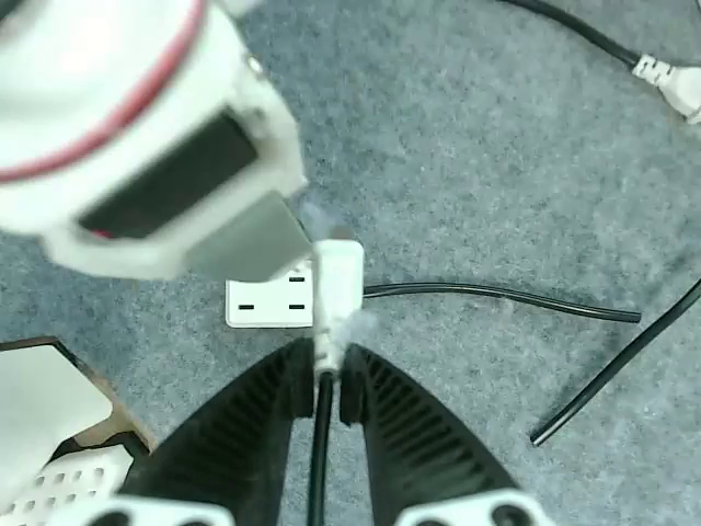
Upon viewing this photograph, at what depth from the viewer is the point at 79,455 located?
8.64 inches

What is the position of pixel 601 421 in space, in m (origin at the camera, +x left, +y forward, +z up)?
(-0.108, 0.224, -0.071)

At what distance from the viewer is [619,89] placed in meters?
0.235

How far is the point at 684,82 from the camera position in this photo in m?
0.226

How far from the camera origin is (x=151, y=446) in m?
0.226

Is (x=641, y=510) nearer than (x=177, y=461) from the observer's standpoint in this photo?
No

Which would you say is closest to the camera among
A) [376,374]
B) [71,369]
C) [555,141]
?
[376,374]

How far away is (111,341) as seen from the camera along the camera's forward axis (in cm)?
23.0

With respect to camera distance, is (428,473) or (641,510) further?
(641,510)

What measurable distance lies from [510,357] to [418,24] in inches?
6.45

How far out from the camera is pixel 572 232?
0.230m

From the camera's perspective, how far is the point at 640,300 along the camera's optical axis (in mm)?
228

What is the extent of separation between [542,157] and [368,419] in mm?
175

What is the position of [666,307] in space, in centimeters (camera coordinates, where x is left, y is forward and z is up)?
(-14.0, 22.8, -2.0)

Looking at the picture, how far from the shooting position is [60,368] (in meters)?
0.211

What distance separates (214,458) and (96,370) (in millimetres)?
174

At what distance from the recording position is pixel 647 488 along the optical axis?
0.222 m

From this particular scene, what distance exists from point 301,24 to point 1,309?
19.5cm

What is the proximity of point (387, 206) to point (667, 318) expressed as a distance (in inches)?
5.35

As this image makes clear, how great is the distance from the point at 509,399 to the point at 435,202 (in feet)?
0.318

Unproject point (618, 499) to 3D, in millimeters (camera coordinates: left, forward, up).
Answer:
(-115, 222, -105)

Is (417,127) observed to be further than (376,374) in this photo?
Yes

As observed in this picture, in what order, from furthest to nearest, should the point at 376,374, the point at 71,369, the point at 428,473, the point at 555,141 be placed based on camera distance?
the point at 555,141, the point at 71,369, the point at 376,374, the point at 428,473
